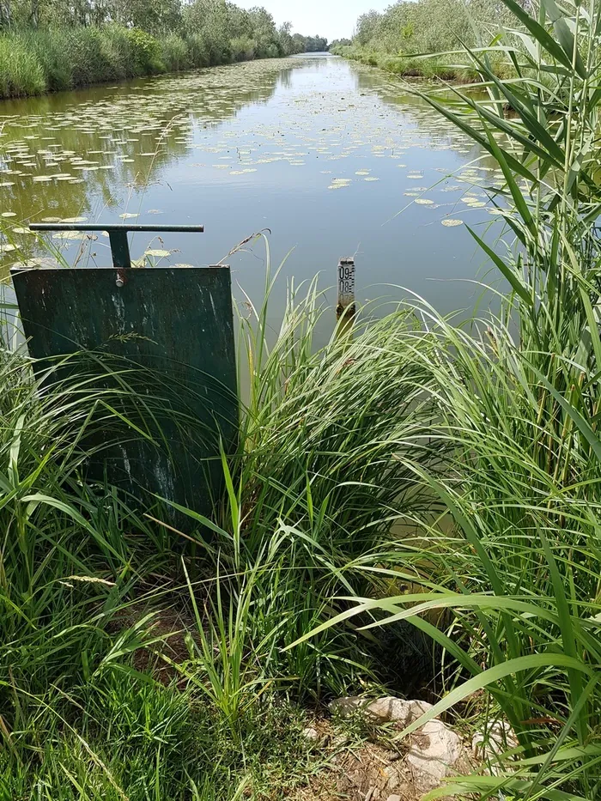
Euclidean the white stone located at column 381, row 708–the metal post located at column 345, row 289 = 187 cm
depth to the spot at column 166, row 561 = 256 cm
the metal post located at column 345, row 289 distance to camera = 352 cm
